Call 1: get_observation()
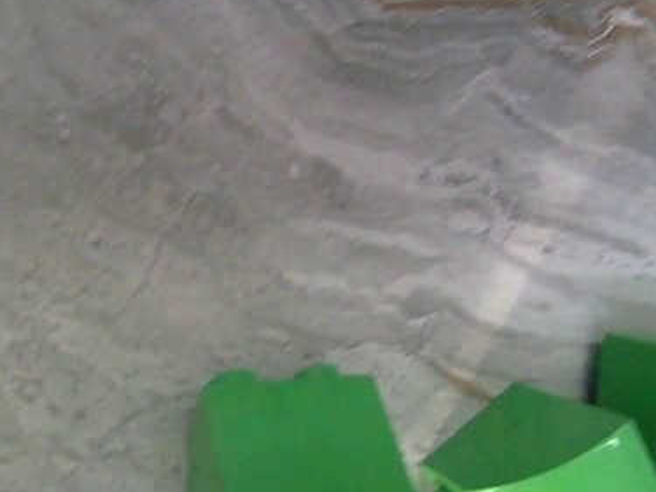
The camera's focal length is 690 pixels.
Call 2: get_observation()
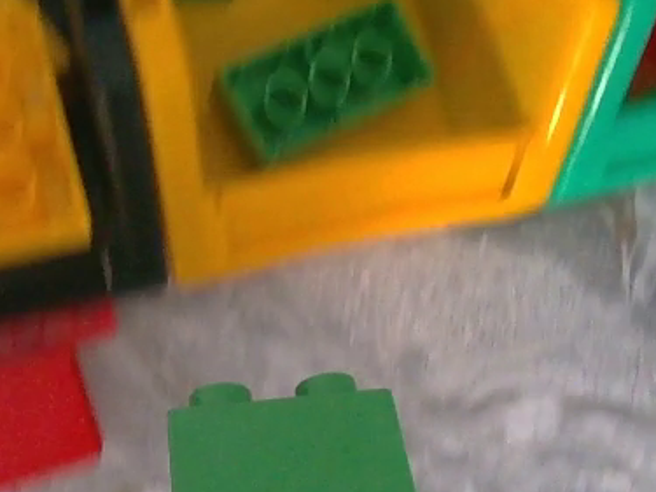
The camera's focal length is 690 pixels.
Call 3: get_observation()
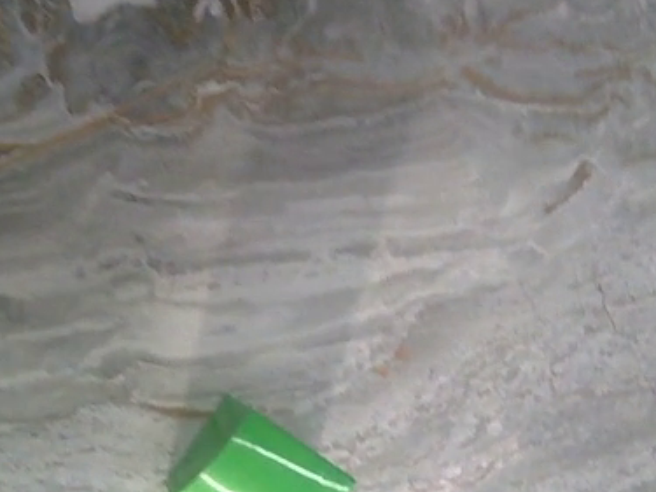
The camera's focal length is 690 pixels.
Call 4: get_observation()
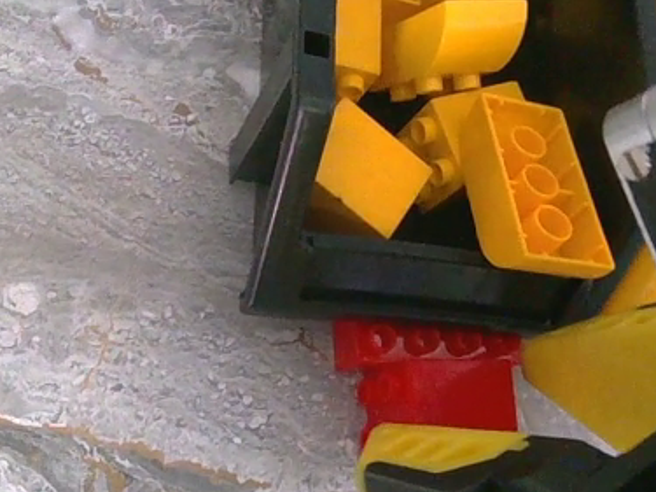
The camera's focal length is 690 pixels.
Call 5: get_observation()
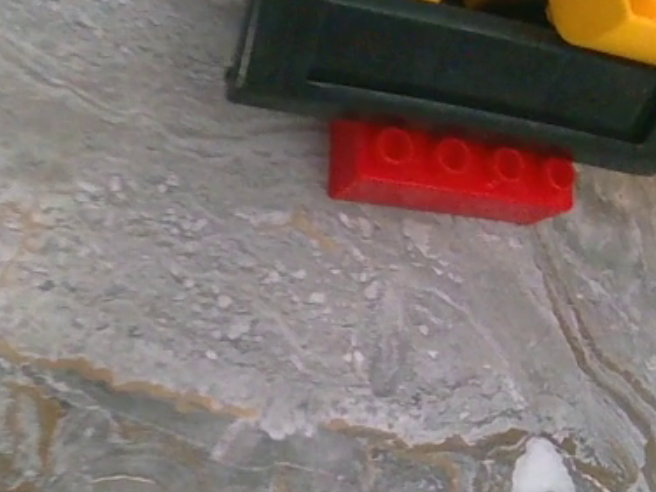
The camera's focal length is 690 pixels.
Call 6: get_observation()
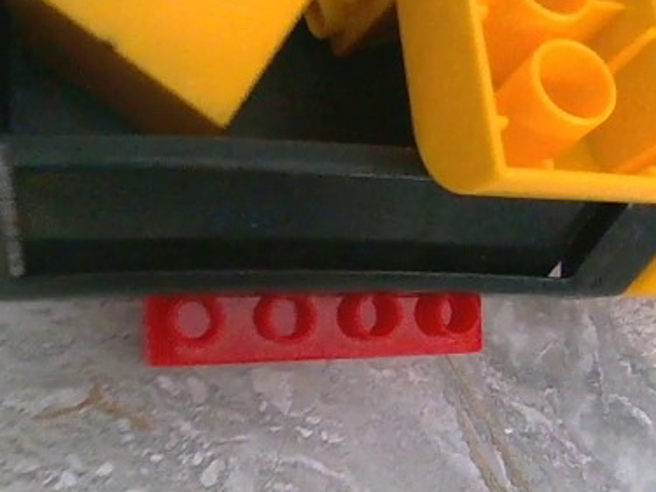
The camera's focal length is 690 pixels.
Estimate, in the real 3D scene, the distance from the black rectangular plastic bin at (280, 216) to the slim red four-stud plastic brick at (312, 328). around 2.7 cm
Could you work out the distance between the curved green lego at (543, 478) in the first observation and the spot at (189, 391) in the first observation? around 6.5 cm
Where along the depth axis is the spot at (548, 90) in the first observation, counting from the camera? around 15.0 cm
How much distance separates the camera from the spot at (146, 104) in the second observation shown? around 15.0 cm
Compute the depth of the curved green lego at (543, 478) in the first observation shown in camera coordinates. around 12.2 cm
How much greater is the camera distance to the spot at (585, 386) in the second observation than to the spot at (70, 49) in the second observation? around 8.1 cm
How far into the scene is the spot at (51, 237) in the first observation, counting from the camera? around 11.1 cm
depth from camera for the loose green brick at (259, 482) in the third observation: around 15.4 cm
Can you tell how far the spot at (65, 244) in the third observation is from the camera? around 17.2 cm
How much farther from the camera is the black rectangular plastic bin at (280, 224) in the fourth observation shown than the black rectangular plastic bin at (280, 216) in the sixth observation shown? 8.1 cm
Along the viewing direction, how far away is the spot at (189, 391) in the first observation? around 12.1 cm
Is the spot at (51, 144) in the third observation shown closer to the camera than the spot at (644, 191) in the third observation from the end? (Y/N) N
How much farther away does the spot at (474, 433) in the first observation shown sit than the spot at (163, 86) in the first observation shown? around 2.3 cm
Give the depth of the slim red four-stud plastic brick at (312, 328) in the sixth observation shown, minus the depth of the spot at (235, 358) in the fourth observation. -10.2 cm
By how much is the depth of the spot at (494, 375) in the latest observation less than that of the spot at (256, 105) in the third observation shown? 3.7 cm
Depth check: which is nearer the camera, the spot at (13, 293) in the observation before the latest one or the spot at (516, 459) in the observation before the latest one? the spot at (13, 293) in the observation before the latest one
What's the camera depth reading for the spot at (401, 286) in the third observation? around 20.1 cm
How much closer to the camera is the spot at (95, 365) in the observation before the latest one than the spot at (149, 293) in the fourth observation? 6.5 cm
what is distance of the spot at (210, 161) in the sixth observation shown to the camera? around 9.3 cm
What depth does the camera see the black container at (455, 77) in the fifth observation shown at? around 16.1 cm
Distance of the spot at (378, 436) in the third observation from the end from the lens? around 18.0 cm
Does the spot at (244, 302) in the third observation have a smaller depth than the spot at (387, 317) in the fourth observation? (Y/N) Y
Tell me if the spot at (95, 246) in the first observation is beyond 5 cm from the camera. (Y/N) Y
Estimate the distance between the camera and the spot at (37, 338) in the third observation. around 16.7 cm
